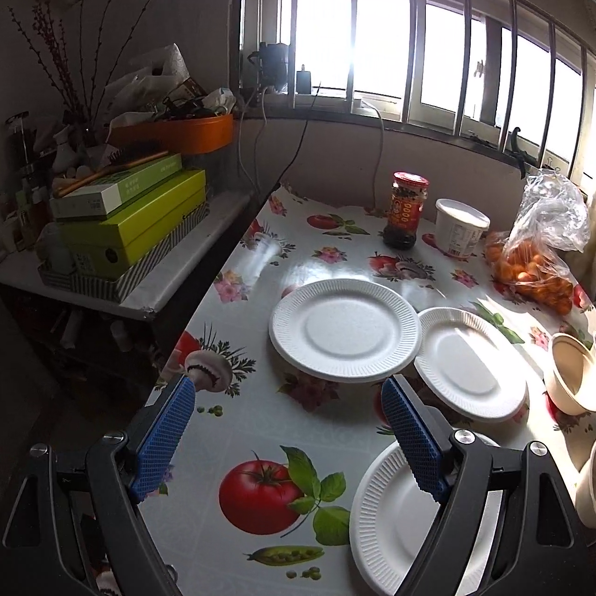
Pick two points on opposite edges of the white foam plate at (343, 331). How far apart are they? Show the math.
Actual size ≈ 17.5 cm
Edge pixels: (269, 330), (420, 330)
Size in the image = 420 - 269 = 151 px
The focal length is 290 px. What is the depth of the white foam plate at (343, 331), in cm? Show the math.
Distance from the camera = focal length * actual size / size in the image = 290 * 17.5 / 151 = 33.6 cm
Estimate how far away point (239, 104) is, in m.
0.58
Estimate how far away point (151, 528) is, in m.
0.16
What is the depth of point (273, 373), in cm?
29.4
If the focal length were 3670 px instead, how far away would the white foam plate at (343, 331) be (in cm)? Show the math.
Distance from the camera = focal length * actual size / size in the image = 3670 * 17.5 / 151 = 425.3 cm
